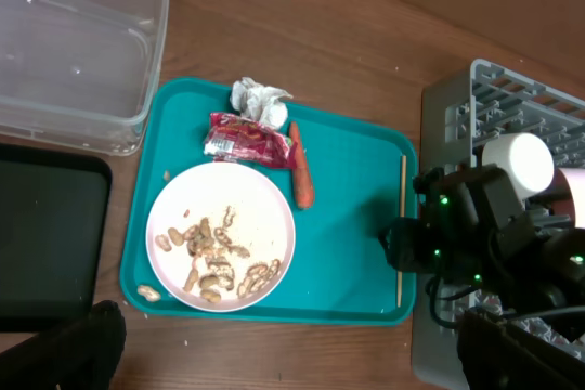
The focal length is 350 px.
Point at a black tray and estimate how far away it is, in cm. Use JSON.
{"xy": [25, 193], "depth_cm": 39.2}
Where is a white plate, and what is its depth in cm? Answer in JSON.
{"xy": [216, 185], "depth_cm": 45.7}
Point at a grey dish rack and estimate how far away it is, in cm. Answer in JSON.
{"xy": [488, 103], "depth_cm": 63.7}
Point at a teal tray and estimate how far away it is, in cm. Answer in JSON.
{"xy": [336, 288], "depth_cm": 50.6}
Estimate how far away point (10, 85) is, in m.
0.405
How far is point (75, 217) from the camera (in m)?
0.405
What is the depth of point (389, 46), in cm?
62.6
